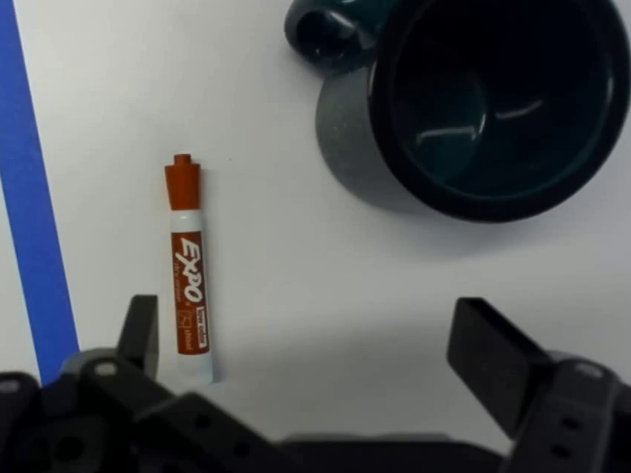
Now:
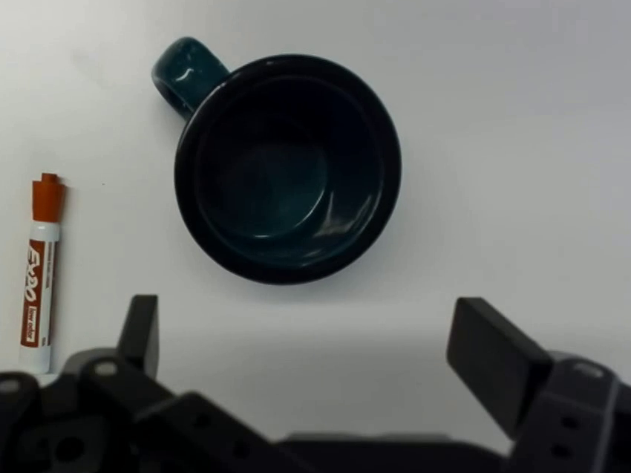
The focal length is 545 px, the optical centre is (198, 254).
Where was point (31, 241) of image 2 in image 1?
[174, 234]
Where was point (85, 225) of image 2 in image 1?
[223, 210]
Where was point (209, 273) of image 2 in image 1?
[372, 242]
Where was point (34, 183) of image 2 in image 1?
[166, 168]
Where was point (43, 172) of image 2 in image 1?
[175, 154]
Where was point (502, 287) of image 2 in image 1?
out of view
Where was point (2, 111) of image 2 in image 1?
[111, 94]
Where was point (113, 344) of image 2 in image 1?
[274, 343]
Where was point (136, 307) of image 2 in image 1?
on the gripper
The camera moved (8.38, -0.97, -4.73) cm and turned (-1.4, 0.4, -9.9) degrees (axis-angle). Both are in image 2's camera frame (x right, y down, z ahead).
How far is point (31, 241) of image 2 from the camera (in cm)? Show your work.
Same point in image 1: (174, 234)
Lens distortion: small
With the camera's turn undone = (174, 234) rotated by (1.4, -0.4, 9.9) degrees = (175, 217)
Disparity in x = 175 - 31 = 144 px
Pixels from centre = 175 - 198 = -23 px
Depth = (focal length * move right - pixels from centre * move ahead) / disparity = (545 * 8.38 - (-23) * (-4.73)) / 144 = (4567.1 - 108.79) / 144 = 4458.31 / 144 = 31.0 cm
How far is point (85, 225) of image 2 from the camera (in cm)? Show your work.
Same point in image 1: (223, 210)
Lens distortion: small
With the camera's turn undone = (223, 210) rotated by (1.4, -0.4, 9.9) degrees = (228, 201)
Disparity in x = 228 - 85 = 143 px
Pixels from centre = 228 - 198 = 30 px
Depth = (focal length * move right - pixels from centre * move ahead) / disparity = (545 * 8.38 - 30 * (-4.73)) / 143 = (4567.1 - (-141.9)) / 143 = 4709 / 143 = 32.9 cm
